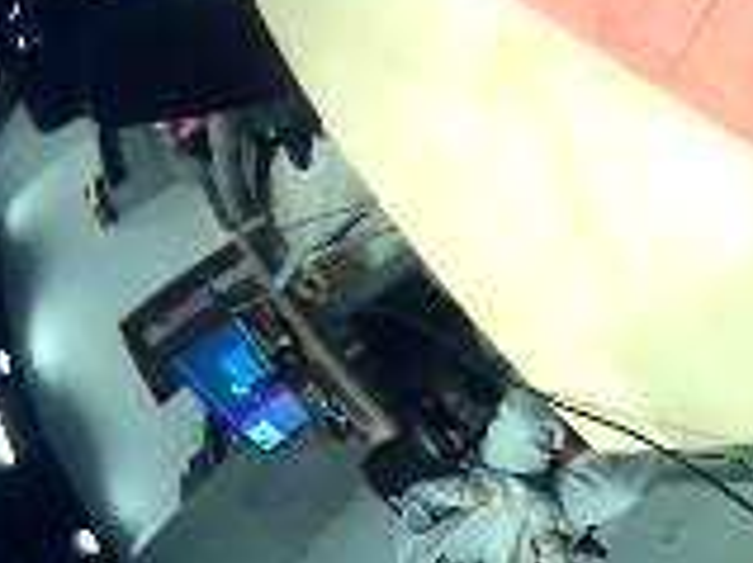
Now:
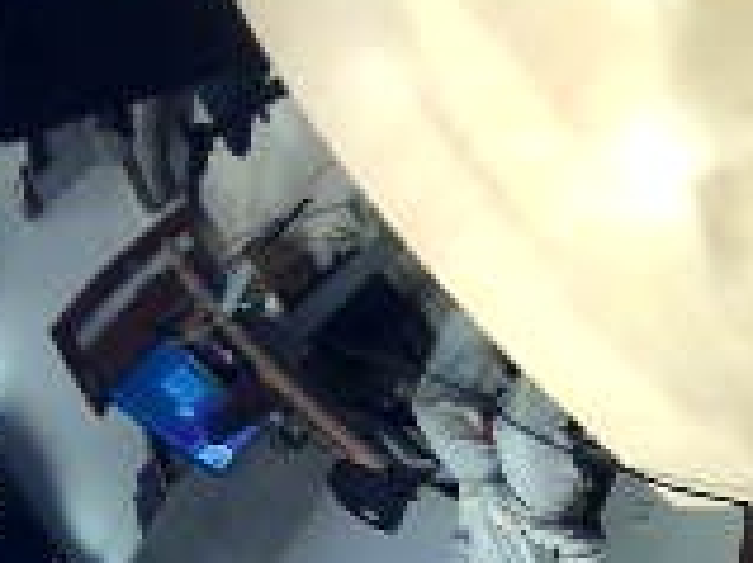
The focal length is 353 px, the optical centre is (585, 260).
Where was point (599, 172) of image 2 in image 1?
[423, 97]
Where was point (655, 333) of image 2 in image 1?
[484, 212]
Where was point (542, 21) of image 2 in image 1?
[389, 24]
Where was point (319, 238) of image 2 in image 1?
[374, 242]
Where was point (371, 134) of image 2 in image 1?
[342, 106]
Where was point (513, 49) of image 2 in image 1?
[382, 41]
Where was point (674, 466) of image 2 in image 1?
[566, 382]
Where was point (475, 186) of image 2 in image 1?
[383, 124]
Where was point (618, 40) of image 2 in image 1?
[413, 22]
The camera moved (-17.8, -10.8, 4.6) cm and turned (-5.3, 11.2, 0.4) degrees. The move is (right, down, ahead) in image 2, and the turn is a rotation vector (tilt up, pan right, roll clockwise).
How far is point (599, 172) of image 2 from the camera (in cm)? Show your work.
In image 1: (423, 97)
Lens distortion: too large to triangulate
Depth by eye ≈ 15.9 cm
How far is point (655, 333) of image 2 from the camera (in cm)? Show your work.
In image 1: (484, 212)
Lens distortion: small
Without the rotation = (484, 212) rotated by (5.3, -11.2, -0.4) degrees = (401, 174)
Disparity in x = 401 - 655 = -254 px
Pixels from centre = 401 - 585 = -184 px
Depth = (focal length · move right - pixels from centre · move ahead) / disparity = (353 · (-17.8) - (-184) · 4.6) / (-254) = (-6283.4 - (-846.4)) / (-254) = -5437 / (-254) = 21.4 cm
